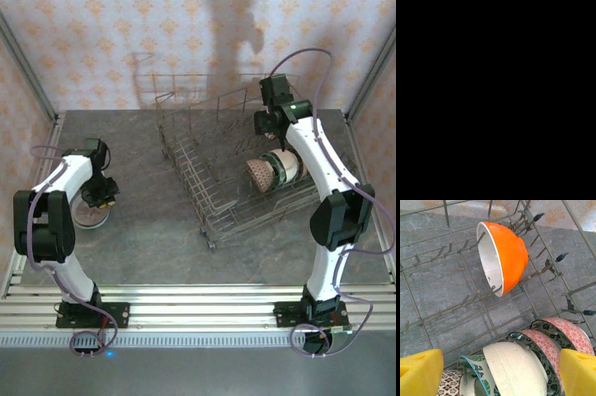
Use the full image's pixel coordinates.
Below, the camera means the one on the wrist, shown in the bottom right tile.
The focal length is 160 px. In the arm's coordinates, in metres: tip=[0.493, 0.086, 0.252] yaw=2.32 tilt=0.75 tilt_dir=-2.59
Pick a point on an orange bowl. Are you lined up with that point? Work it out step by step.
Orange bowl: pixel (509, 250)
Spot straight below the gripper: (484, 348)
Offset right in the image ≈ 0.027 m
Offset up in the image ≈ 0.124 m
Image right, in the arm's axes = (cos(yaw), sin(yaw)) = (cos(2.32), sin(2.32)) = (-0.681, 0.732)
Image up, in the arm's axes = (-sin(yaw), cos(yaw)) = (-0.732, -0.681)
Move = offset right × image right + offset up × image up = 0.027 × (-0.681, 0.732) + 0.124 × (-0.732, -0.681) = (-0.109, -0.065) m
New position = tip + move = (0.493, 0.086) + (-0.109, -0.065) = (0.384, 0.021) m
Distance to move = √((-0.109)² + (-0.065)²) = 0.127 m
Lined up (within 0.02 m)? 0.127 ≥ 0.02, so no
